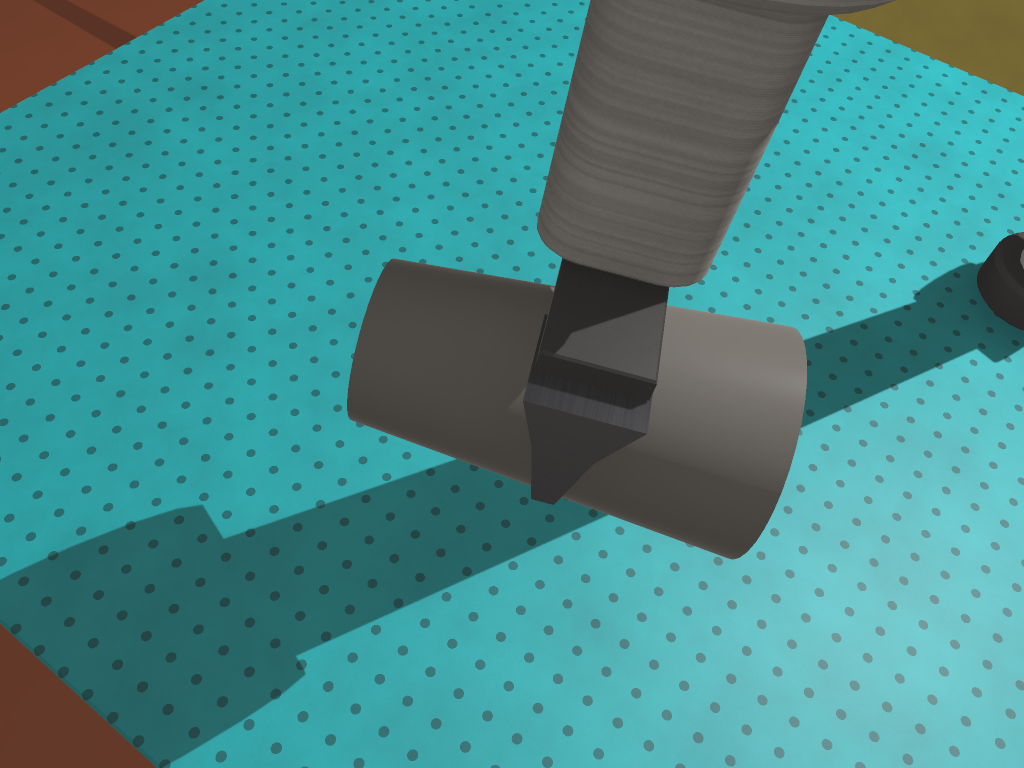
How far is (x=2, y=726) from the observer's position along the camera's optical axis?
1.21 meters

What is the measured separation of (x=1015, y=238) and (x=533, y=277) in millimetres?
387

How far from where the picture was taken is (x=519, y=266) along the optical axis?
2.245 ft

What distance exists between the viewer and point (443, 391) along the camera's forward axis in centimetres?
21.8

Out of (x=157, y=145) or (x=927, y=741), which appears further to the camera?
(x=157, y=145)

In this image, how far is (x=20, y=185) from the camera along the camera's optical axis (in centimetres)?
69.7

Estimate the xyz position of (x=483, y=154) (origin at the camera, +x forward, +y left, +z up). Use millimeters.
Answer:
(758, 25, 201)

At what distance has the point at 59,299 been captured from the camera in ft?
2.08

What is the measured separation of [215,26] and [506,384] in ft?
2.52

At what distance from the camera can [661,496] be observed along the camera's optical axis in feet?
0.71

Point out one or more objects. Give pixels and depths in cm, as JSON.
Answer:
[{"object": "cup", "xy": [668, 481], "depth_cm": 21.5}]

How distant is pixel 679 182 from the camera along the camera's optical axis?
0.15 m

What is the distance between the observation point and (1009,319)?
0.68 m

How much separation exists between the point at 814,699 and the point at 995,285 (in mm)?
374

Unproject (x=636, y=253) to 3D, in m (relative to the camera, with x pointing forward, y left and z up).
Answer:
(0.166, -0.024, 0.025)

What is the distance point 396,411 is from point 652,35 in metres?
0.12

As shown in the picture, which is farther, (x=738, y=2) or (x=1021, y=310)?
(x=1021, y=310)
